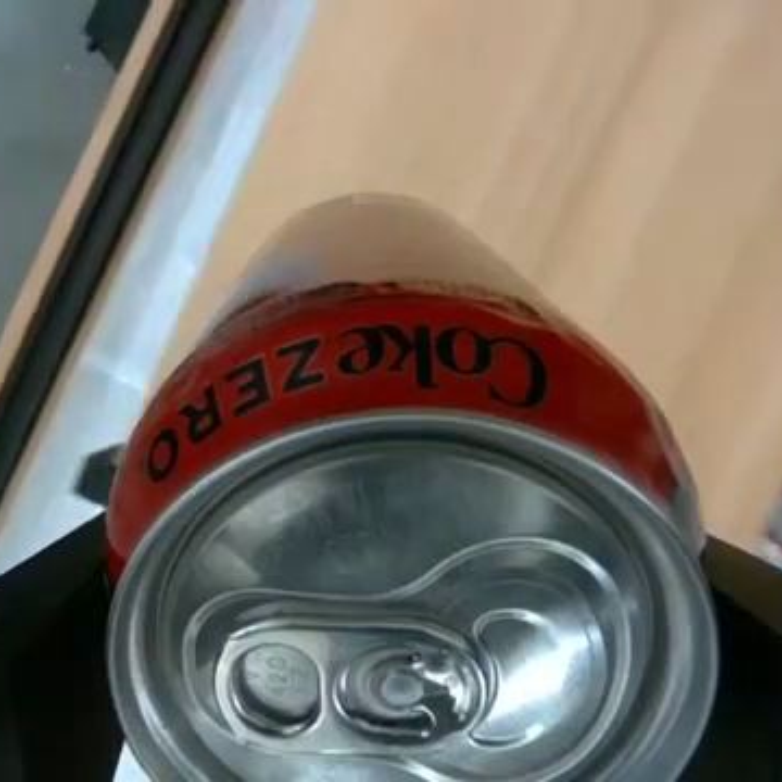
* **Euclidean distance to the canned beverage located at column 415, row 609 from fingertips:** 4.2 centimeters
